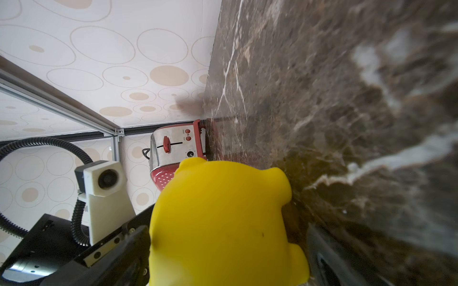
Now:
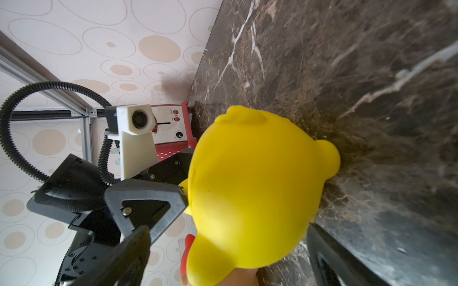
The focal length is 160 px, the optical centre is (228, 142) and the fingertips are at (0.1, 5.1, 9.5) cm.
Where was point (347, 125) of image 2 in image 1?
[311, 201]
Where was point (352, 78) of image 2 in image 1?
[311, 151]
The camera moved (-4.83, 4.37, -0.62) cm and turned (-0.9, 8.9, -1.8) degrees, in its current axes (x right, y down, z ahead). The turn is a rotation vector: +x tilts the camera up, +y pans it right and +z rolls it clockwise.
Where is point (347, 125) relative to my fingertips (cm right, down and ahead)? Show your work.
Same point in image 1: (311, 201)
Lens distortion: small
Corrected for the turn = (311, 201) rotated by (0.9, -8.9, 1.8) degrees = (280, 197)
Shift in y = 197 − 125 = 72 px
Pixels from centre = 197 − 142 = 55 px
Depth = (focal length × move down − pixels from centre × move ahead) / shift = (160 × 4.37 − 55 × (-0.62)) / 72 = (699.2 − (-34.1)) / 72 = 733.3 / 72 = 10.2 cm
Right of the camera = (x − centre x) × depth / focal length = (347 − 228) × 10.2 / 160 = 7.6 cm
Down from the camera = (y − centre y) × depth / focal length = (125 − 142) × 10.2 / 160 = -1.1 cm
From the fingertips = (right, down, depth) − fingertips = (7.6, -1.1, 10.2) − (0.1, 5.1, 9.5) = (7.5, -6.2, 0.7) cm
Would closing now pinch that exact spot? no
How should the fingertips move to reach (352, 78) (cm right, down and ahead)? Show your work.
Same point in image 1: (311, 151)
Lens distortion: small
Corrected for the turn = (311, 151) rotated by (0.9, -8.9, 1.8) degrees = (281, 150)
Shift in y = 150 − 78 = 72 px
Pixels from centre = 150 − 142 = 8 px
Depth = (focal length × move down − pixels from centre × move ahead) / shift = (160 × 4.37 − 8 × (-0.62)) / 72 = (699.2 − (-4.96)) / 72 = 704.16 / 72 = 9.8 cm
Right of the camera ≈ 7.6 cm
Down from the camera ≈ -3.7 cm
From the fingertips = (right, down, depth) − fingertips = (7.6, -3.7, 9.8) − (0.1, 5.1, 9.5) = (7.5, -8.8, 0.3) cm
Would closing now pinch that exact spot? no
